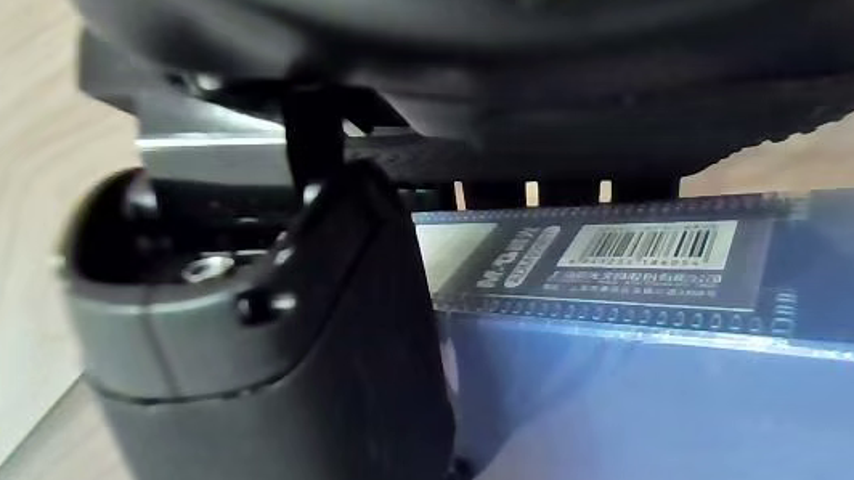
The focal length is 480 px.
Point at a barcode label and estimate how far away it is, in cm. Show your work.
Pixel: (679, 243)
Edge pixels: (570, 244), (731, 244)
Apparent size = 731 - 570 = 161 px
Actual size ≈ 2.6 cm
Distance = focal length · actual size / apparent size = 480 · 2.6 / 161 = 7.8 cm
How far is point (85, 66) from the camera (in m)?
0.055
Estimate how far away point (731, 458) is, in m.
0.074
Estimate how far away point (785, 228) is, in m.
0.073
